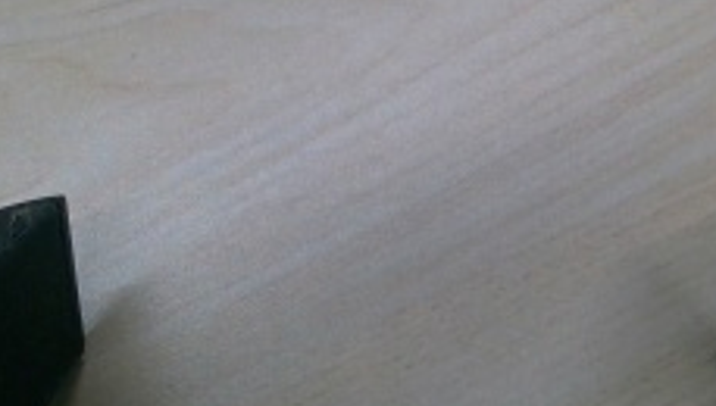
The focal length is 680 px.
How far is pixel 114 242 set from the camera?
106mm

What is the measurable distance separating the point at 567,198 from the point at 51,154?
0.09 metres

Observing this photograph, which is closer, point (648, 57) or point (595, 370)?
point (595, 370)

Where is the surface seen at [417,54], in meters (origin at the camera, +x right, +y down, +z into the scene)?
(0.010, -0.026, 0.121)

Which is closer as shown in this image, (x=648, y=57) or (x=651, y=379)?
(x=651, y=379)

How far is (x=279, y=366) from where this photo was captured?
9.8 centimetres

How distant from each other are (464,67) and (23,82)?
78 millimetres

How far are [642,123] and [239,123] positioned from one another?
0.07m

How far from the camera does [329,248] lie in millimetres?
105

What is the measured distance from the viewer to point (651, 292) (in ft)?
0.34

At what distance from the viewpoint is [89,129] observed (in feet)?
0.37

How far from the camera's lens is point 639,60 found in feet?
0.39

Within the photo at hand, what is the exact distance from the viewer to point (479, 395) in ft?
0.32

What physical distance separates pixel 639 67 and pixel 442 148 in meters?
0.04

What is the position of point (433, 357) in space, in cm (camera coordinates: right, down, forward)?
(1.1, 2.2, 9.8)

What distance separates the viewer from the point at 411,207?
108mm

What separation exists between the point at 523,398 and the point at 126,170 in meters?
0.07

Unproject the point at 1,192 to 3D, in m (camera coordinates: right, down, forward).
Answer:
(-0.058, -0.002, 0.109)

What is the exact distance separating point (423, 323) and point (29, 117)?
7.5 cm

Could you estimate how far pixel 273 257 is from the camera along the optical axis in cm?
10.5
